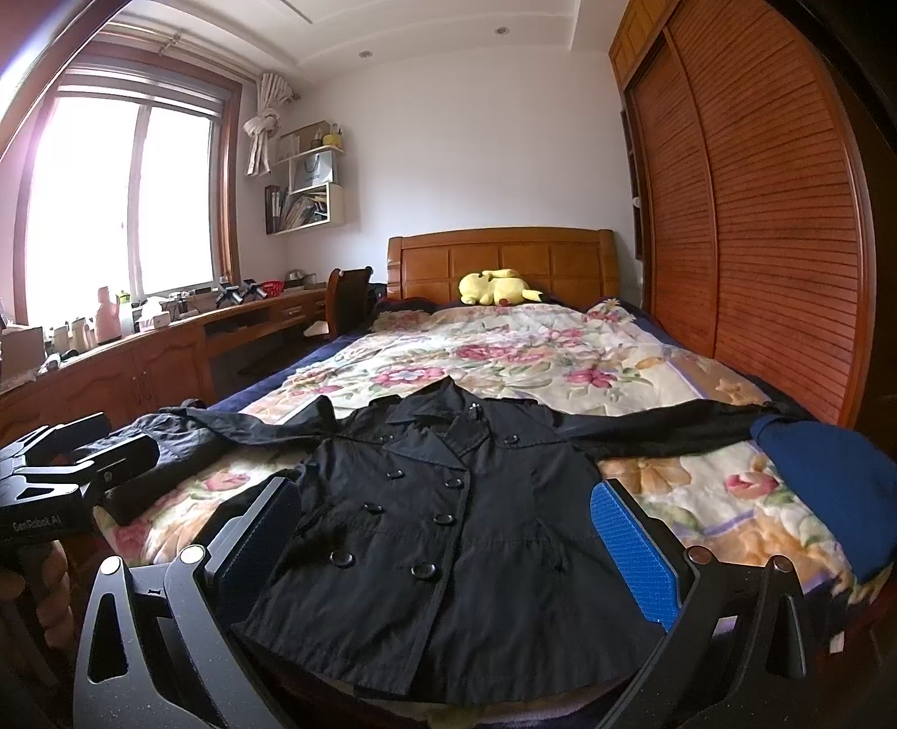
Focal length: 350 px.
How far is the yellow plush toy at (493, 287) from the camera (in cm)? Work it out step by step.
Physical size ≈ 35.9 cm
Edges: (459, 290), (526, 285)
Size in the image = √((526 − 459)² + (290 − 285)²) = 67 px
Distance from the camera = focal length × physical size ÷ size in the image = 350 × 35.9 ÷ 67 = 187.5 cm
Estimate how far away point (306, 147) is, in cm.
182.2
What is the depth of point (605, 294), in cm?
182.0
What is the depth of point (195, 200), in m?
1.42
